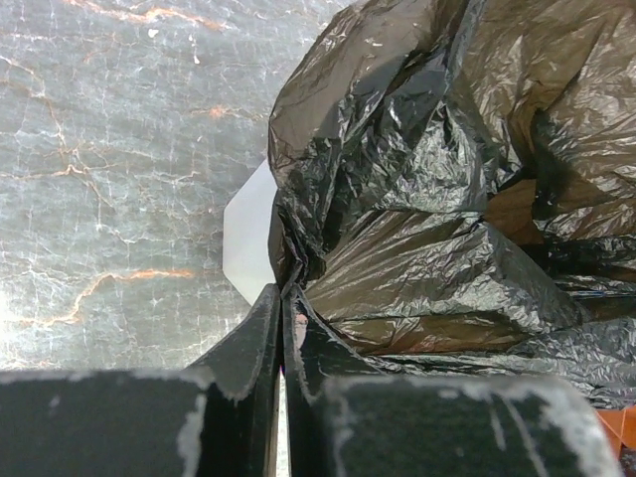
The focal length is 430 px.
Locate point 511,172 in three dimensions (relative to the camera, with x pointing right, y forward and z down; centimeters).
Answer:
(9.9, 22.7, -3.4)

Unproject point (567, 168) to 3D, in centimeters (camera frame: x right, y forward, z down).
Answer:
(12.6, 22.5, -3.5)

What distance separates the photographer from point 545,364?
0.563ft

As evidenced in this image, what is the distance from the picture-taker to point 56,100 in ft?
1.129

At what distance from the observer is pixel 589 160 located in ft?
0.722

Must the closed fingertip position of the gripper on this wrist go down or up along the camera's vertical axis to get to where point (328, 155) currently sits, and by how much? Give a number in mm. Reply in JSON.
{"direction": "up", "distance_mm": 41}

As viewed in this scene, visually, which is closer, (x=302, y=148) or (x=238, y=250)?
(x=302, y=148)

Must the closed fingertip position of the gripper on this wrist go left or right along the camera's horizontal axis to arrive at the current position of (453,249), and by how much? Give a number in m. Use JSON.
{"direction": "right", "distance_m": 0.059}

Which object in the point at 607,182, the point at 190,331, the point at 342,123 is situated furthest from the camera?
the point at 190,331

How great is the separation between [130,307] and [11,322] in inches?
3.34

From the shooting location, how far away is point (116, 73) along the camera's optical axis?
37.8cm

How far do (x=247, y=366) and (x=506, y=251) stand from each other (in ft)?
0.376

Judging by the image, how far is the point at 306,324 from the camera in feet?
0.342

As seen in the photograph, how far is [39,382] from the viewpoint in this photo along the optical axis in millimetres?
32

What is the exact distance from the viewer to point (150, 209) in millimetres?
371

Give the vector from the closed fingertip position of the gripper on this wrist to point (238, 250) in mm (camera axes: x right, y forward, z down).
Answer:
(-55, 216, -8)

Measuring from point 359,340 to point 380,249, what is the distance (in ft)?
0.105

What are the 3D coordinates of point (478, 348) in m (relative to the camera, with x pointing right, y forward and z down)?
(0.060, 0.165, 0.041)

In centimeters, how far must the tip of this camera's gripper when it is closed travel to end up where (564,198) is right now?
16.7

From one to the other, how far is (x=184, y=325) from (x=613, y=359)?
0.302 m

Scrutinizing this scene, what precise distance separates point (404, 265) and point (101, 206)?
0.294 meters

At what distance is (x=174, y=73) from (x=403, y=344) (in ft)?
1.201

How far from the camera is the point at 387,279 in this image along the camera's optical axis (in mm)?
147

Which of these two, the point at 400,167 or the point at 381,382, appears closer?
the point at 381,382

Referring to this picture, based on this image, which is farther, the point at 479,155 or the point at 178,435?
the point at 479,155

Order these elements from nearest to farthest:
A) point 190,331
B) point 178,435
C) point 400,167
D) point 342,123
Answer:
1. point 178,435
2. point 342,123
3. point 400,167
4. point 190,331

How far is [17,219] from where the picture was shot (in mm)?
312
